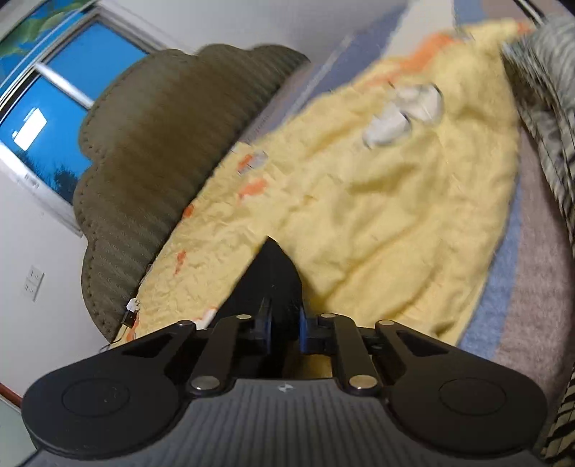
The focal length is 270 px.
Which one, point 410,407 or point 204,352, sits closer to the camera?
point 410,407

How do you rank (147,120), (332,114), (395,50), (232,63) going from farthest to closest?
(232,63) → (147,120) → (395,50) → (332,114)

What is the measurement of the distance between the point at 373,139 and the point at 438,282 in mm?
114

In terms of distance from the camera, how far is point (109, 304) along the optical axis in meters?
1.054

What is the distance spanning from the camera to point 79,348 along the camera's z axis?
0.978 metres

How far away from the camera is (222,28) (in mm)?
1294

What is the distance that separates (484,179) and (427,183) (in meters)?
0.039

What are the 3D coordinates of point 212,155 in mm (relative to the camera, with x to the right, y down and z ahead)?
(-394, -461, 1310)

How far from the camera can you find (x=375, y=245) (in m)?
0.163

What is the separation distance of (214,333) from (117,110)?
1439 millimetres

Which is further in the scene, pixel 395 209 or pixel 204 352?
pixel 395 209

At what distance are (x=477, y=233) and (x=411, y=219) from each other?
0.044 meters

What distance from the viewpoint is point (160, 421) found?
4.0 cm

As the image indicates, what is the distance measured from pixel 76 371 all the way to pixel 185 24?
6.249 ft

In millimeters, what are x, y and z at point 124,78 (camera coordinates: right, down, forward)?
(-867, -873, 1017)

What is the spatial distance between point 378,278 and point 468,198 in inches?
2.91

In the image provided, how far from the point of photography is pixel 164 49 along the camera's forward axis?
1135mm

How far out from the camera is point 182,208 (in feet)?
4.081

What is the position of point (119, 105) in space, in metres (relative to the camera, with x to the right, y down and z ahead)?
(-0.857, -0.699, 1.022)

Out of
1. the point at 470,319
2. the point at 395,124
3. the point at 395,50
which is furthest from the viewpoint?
the point at 395,50

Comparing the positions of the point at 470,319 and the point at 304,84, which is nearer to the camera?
the point at 470,319

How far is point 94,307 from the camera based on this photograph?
101.6cm

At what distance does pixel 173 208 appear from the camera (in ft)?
3.993
